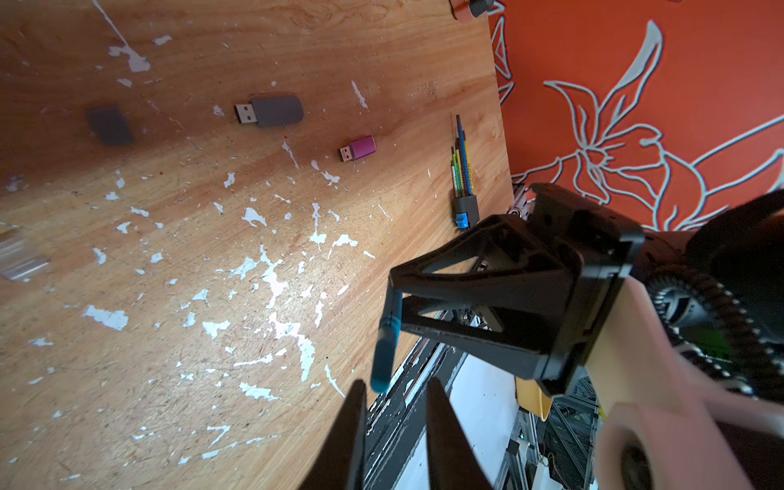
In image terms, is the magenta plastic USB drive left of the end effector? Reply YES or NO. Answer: YES
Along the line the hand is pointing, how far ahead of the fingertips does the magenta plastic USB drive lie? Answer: 0.221 m
